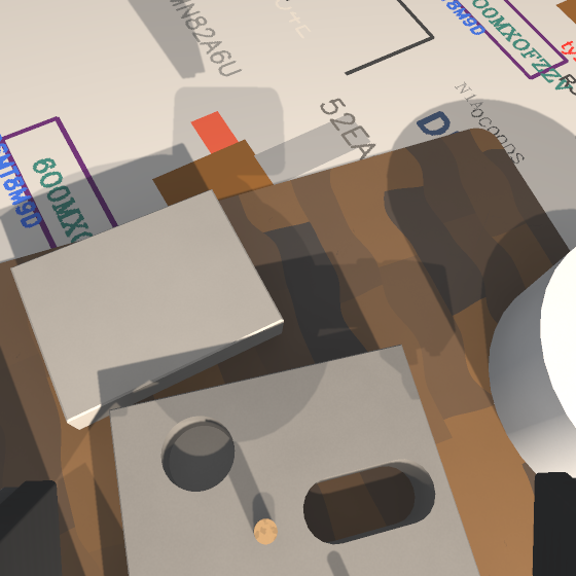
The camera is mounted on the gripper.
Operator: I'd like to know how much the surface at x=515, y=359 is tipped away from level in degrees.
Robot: 90
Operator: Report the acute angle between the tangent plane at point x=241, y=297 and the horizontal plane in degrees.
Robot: 0
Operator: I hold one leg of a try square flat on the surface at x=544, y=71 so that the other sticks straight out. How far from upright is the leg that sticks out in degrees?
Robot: 0
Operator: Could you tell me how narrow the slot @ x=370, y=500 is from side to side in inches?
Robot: 0.9
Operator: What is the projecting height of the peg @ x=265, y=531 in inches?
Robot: 0.5
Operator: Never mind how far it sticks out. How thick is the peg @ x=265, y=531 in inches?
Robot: 0.3
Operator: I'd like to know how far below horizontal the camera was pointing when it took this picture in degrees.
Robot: 66
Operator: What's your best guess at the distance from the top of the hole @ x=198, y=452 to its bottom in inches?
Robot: 0.9
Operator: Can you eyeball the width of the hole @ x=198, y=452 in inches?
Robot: 1.0
